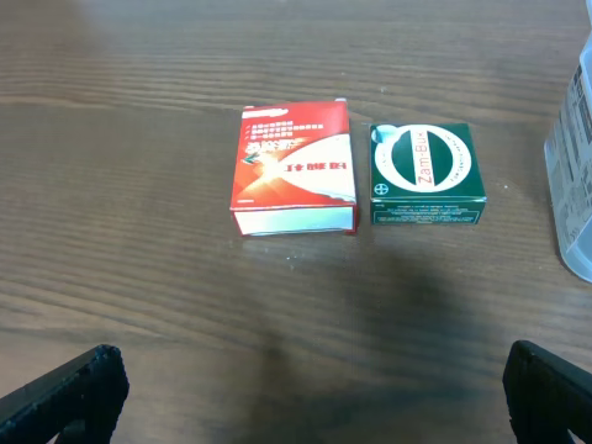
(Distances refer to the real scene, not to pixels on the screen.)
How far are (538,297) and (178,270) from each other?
0.20 meters

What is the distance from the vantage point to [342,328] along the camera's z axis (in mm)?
208

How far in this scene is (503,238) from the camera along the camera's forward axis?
227 millimetres

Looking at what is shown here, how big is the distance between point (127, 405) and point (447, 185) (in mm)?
203

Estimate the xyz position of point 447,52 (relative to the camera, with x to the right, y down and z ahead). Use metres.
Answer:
(0.128, -0.143, 0.334)

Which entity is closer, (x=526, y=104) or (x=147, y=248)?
(x=147, y=248)

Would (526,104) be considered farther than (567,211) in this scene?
Yes

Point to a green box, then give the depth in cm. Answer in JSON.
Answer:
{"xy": [426, 175], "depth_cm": 22.8}

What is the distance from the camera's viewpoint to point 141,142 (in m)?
0.31

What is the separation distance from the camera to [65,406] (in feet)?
0.25

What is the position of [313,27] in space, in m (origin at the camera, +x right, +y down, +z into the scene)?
(0.017, -0.185, 0.380)

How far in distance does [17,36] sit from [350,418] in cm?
51.1

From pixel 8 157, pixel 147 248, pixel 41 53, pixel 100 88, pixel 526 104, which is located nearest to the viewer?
pixel 147 248

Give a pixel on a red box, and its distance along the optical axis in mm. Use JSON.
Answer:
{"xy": [292, 167], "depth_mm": 239}

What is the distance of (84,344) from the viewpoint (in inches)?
8.69

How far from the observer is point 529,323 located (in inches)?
7.78

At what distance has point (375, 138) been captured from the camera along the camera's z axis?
24.9 centimetres

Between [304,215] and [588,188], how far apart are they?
0.454ft

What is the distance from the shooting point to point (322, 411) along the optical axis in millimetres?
186
